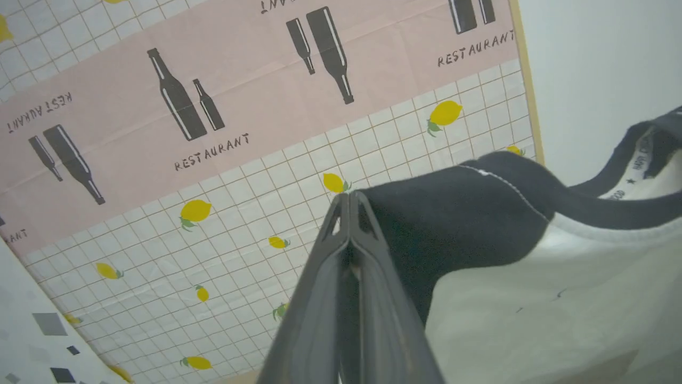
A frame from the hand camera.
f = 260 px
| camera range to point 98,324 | 66.8 centimeters. |
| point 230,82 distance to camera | 52.7 centimeters. |
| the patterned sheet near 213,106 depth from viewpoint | 53.7 centimeters. |
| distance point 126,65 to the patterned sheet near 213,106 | 18.2 centimeters. |
